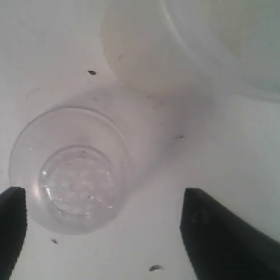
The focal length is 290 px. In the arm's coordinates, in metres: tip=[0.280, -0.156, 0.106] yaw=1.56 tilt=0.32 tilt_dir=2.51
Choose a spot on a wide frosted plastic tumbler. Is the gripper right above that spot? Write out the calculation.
Wide frosted plastic tumbler: at (206, 46)
Where the gripper would land: (76, 155)
Gap right in the picture ≈ 0.103 m
Gap up in the picture ≈ 0.085 m
Picture right, in the arm's axes = (cos(yaw), sin(yaw)) = (cos(1.56), sin(1.56)) = (0.011, 1.000)
Picture up, in the arm's axes = (-sin(yaw), cos(yaw)) = (-1.000, 0.011)
Move = gap right × picture right + gap up × picture up = 0.103 × (0.011, 1.000) + 0.085 × (-1.000, 0.011) = (-0.084, 0.104) m
Target = tip + move = (0.280, -0.156) + (-0.084, 0.104) = (0.196, -0.052) m
Length of the move = √((-0.084)² + 0.104²) = 0.134 m
Lined up (within 0.02 m)? 0.134 ≥ 0.02, so no
